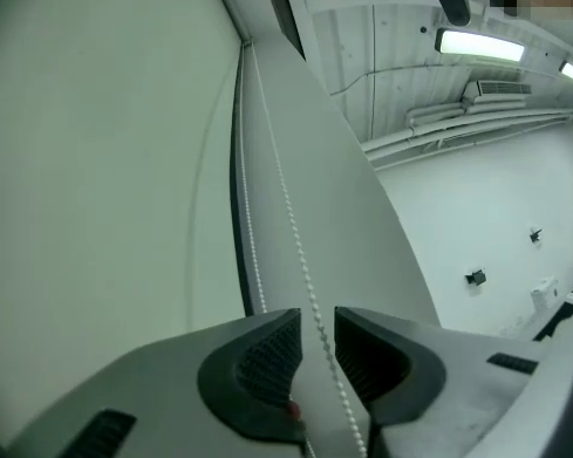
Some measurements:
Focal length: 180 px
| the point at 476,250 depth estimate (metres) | 1.28 |
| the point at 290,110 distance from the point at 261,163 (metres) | 0.15 |
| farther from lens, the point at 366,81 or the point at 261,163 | point at 366,81 |
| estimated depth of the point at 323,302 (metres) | 0.21 |
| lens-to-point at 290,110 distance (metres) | 0.35 |
